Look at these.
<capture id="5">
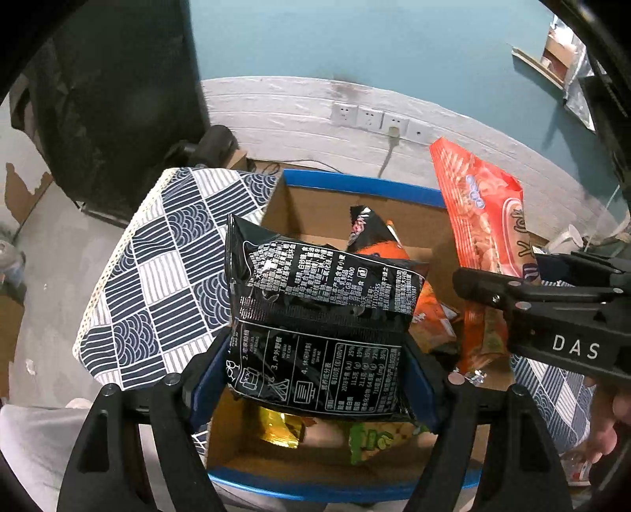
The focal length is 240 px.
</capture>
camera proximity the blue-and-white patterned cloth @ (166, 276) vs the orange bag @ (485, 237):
the orange bag
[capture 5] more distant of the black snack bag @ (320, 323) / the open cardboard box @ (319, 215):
the open cardboard box
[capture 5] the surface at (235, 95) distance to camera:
68.1 cm
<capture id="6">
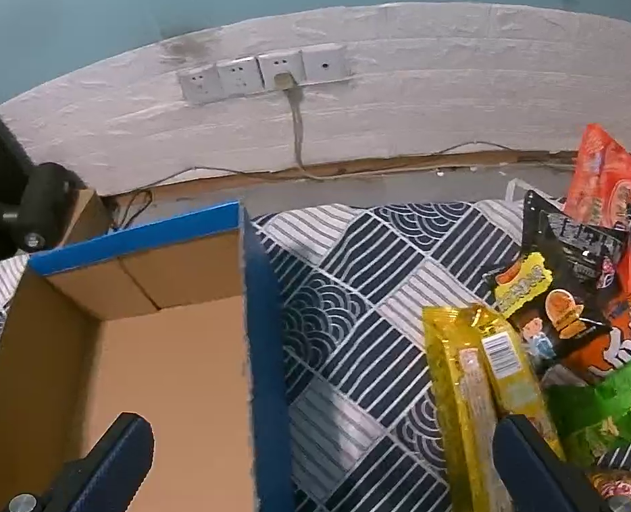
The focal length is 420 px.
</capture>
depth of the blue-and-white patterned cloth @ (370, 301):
33.5 cm
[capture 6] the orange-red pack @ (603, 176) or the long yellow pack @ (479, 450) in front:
the long yellow pack
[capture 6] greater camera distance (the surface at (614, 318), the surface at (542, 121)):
the surface at (542, 121)
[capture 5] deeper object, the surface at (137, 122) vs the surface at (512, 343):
the surface at (137, 122)
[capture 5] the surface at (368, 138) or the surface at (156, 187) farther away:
the surface at (368, 138)
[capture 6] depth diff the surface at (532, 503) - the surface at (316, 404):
-22.8 cm
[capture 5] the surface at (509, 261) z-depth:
10.8 cm
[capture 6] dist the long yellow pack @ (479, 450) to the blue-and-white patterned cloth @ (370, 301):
14.7 cm
